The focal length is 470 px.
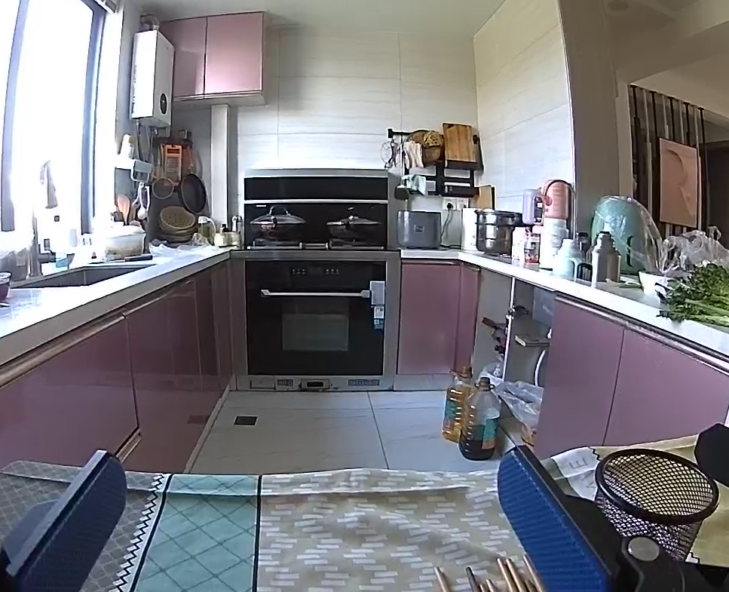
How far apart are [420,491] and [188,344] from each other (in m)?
1.45

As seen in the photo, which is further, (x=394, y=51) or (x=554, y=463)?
(x=394, y=51)

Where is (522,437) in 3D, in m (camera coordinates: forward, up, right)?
(1.711, -0.549, 0.636)

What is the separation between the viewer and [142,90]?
2145mm

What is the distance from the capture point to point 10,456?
1.665 ft

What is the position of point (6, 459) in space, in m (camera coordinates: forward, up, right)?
(0.498, -0.236, -0.519)

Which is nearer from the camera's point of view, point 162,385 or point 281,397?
point 162,385

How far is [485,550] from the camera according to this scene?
1.000 ft

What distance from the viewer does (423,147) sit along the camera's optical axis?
9.468 feet

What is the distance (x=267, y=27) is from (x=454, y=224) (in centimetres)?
180.4

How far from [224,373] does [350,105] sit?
1.85m

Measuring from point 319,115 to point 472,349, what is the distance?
68.37 inches

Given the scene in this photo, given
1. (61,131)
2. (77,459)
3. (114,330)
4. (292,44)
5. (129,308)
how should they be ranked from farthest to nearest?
(292,44) > (61,131) > (129,308) > (114,330) > (77,459)

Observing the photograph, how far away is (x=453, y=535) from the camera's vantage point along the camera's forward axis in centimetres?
33.1

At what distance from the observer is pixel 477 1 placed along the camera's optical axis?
2.28 m

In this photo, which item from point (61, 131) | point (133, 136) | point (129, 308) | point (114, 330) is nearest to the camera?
point (114, 330)

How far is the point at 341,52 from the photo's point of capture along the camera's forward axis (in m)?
2.79

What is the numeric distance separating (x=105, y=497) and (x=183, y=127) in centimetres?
307.5

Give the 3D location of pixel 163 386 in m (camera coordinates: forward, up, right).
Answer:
(1.326, -0.278, -0.621)

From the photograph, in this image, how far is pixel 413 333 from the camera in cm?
256.5

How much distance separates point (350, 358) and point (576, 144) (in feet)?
5.29

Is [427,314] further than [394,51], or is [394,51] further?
[394,51]

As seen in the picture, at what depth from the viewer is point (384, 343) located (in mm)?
2552
